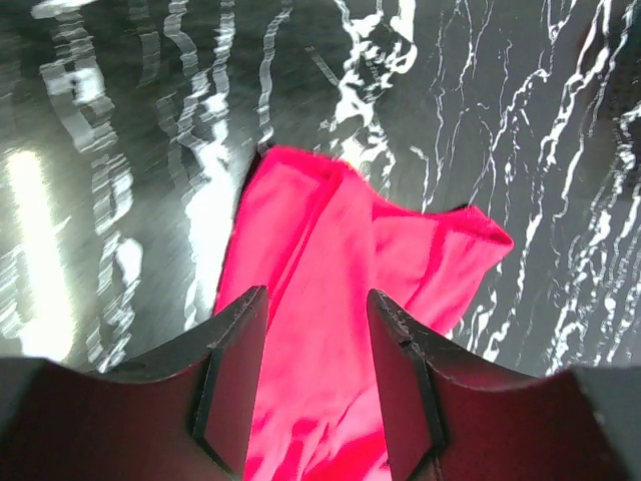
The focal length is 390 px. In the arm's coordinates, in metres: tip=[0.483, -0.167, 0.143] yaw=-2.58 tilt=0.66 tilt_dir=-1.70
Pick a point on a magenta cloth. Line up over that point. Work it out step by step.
Magenta cloth: pixel (316, 237)
Going straight down, the gripper lands at: (232, 209)
Error right in the picture ≈ 0.056 m
Error up in the picture ≈ -0.026 m
Picture right, in the arm's axes = (cos(yaw), sin(yaw)) = (cos(-2.58), sin(-2.58)) = (-0.846, -0.533)
Picture up, in the arm's axes = (-sin(yaw), cos(yaw)) = (0.533, -0.846)
Move = error right · picture right + error up · picture up = 0.056 · (-0.846, -0.533) + (-0.026) · (0.533, -0.846) = (-0.061, -0.008) m
New position = tip + move = (0.483, -0.167) + (-0.061, -0.008) = (0.422, -0.175) m
Length of the move = √((-0.061)² + (-0.008)²) = 0.062 m
Lined up to begin with (within 0.02 m)? 0.062 ≥ 0.02, so no
